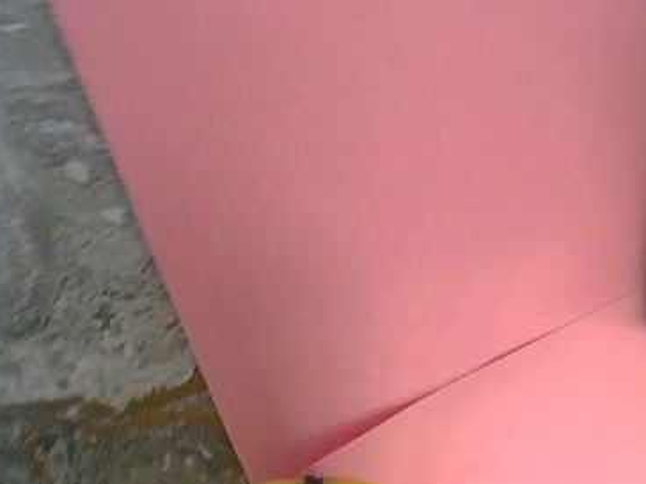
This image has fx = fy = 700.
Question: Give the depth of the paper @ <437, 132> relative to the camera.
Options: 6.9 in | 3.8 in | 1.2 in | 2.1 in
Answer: 3.8 in

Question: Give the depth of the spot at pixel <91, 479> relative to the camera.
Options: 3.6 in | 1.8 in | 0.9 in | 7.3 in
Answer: 3.6 in

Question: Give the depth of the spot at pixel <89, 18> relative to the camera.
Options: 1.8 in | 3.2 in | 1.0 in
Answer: 3.2 in

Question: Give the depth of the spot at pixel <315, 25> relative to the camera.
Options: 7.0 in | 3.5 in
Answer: 3.5 in

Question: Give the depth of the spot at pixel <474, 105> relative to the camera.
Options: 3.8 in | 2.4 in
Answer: 3.8 in

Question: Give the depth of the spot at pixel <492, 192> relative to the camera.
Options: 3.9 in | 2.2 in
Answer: 3.9 in

